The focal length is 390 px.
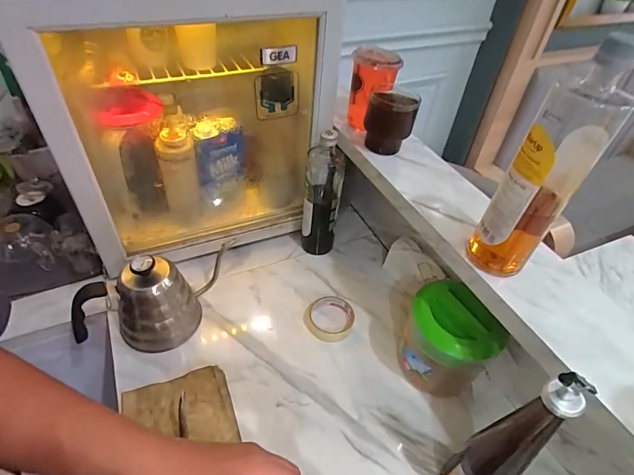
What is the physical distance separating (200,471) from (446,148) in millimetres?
1484

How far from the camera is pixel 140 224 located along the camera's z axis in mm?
732

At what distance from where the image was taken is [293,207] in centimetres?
82.9

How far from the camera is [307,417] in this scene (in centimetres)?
58.9

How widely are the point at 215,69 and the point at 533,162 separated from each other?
1.791 feet

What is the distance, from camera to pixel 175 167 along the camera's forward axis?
27.56 inches

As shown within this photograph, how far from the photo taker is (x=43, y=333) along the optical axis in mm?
669

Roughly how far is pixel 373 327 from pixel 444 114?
1065 mm

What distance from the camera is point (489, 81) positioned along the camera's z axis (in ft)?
4.551

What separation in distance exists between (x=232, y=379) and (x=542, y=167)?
52.1 cm

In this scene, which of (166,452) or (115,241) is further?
(115,241)

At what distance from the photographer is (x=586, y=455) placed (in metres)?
0.523

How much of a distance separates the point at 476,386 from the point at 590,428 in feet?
0.490

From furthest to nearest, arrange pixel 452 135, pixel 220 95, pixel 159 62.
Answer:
pixel 452 135
pixel 220 95
pixel 159 62

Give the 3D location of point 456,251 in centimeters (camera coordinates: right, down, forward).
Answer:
(18.4, 1.9, 51.0)

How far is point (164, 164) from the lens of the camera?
688 mm

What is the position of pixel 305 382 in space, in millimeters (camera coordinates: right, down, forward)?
(-18, 237, 633)

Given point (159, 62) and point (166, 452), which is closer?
point (166, 452)

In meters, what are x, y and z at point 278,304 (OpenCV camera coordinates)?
(-0.074, 0.130, 0.749)

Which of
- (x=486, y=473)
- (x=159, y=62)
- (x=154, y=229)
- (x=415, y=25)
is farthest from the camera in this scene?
(x=415, y=25)

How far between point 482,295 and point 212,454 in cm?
34.3

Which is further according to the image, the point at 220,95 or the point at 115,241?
the point at 220,95

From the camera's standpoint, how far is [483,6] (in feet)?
4.070
